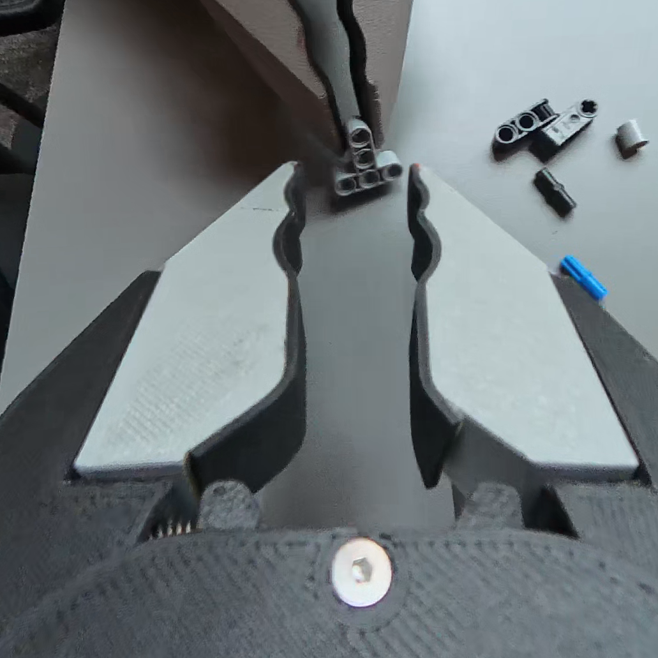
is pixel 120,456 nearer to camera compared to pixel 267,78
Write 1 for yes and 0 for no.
1

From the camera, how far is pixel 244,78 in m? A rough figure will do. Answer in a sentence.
The depth is 0.18 meters.

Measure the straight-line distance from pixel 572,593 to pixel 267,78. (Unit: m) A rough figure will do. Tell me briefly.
Roughly 0.13 meters in a straight line.

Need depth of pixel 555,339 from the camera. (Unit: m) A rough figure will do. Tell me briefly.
Maybe 0.08 meters.

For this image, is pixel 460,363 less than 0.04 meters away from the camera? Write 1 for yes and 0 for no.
0

